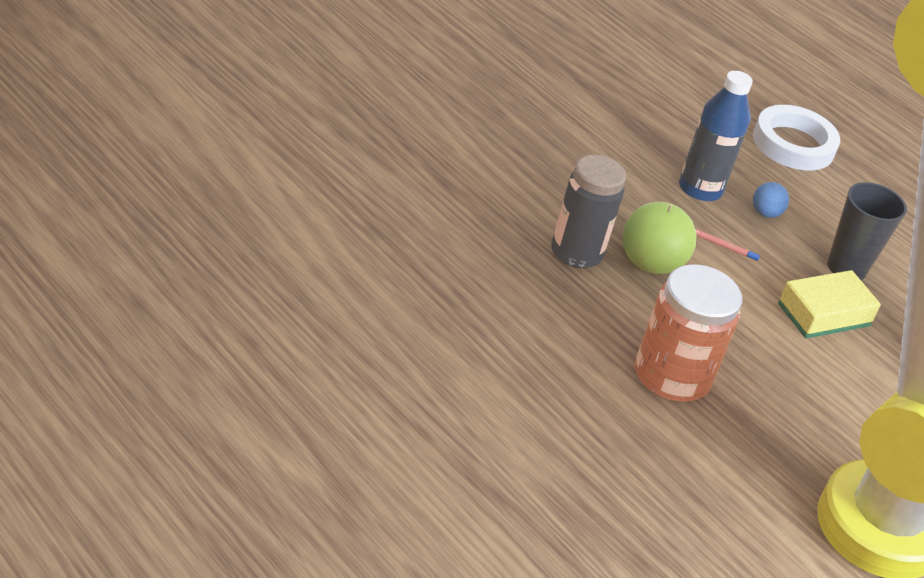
### Tell me how far into the scene the ball near (x=771, y=199) sits, measured from the camera. Round it. Answer in a sentence.
Its depth is about 1.8 m.

### Tell me how far into the scene the bottle near (x=717, y=139) sits, measured from the camera. Round it. Answer in a sentence.
Its depth is about 1.7 m.

### Tell me how far into the scene the jar near (x=589, y=211) sits, measured from the camera. Round it. Answer in a sentence.
Its depth is about 1.6 m.

